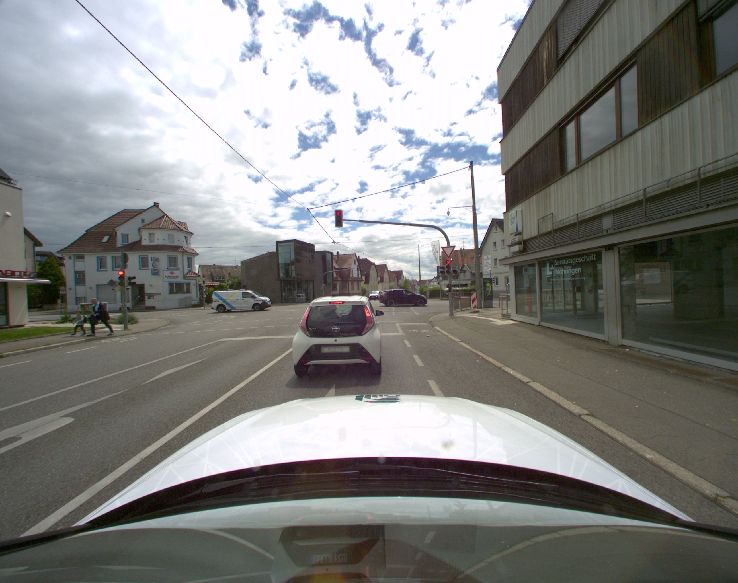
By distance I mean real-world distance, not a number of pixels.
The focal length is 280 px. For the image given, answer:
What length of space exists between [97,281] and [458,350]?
148 feet

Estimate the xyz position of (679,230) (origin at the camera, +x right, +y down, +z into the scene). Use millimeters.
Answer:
(5339, -1027, 4826)

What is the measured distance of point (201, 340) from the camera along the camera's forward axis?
32.8ft

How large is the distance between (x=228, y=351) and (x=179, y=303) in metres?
35.0

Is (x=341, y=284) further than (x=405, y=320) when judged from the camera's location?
Yes

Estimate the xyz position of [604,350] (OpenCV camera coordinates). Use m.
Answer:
(4.98, 1.29, 5.99)

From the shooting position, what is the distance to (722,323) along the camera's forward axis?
761cm

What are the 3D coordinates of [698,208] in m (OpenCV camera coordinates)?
(5.28, -1.31, 4.50)

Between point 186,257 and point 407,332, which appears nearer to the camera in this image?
point 407,332

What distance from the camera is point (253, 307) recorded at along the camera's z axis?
2515cm

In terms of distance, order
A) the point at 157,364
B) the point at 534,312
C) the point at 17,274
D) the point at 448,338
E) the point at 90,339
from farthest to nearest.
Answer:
the point at 17,274 > the point at 90,339 > the point at 534,312 > the point at 448,338 > the point at 157,364

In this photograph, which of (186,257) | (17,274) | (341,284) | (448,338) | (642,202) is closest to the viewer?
(642,202)

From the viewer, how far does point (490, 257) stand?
47.4 metres

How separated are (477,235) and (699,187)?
748 inches

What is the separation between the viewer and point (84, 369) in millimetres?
6496

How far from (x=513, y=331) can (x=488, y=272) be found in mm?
42259

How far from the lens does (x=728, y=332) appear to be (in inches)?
254

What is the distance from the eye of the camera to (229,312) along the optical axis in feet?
81.8

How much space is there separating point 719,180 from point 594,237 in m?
2.27

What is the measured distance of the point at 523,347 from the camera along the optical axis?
22.7 feet

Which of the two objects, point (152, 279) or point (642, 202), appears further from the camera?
point (152, 279)

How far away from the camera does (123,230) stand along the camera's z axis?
3470cm

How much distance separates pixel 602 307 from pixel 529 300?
11.3 feet
